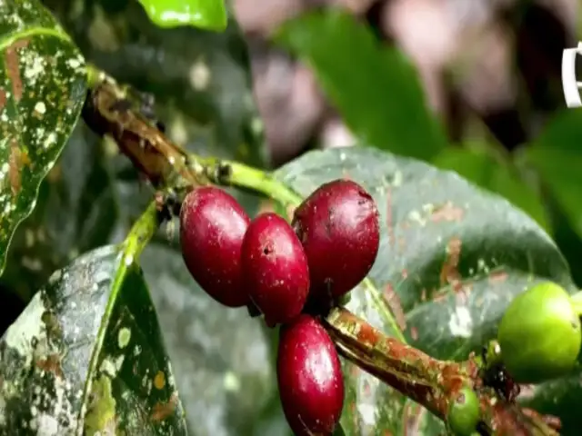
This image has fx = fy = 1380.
From the lens, the ripe red coffee cherry at (x=215, y=243) is about 17.2 centimetres away.
The camera depth at the unripe green coffee cherry at (x=539, y=334) is 15.1 centimetres.
The distance from the camera to the spot at pixel (x=45, y=305) comes out to 18.9 centimetres.
The direct distance between the ripe red coffee cherry at (x=215, y=243) and the unripe green coffee cherry at (x=539, y=334) works out to 4.3 centimetres.
The spot at pixel (x=69, y=74) appears at a camera distance of 19.6 centimetres.
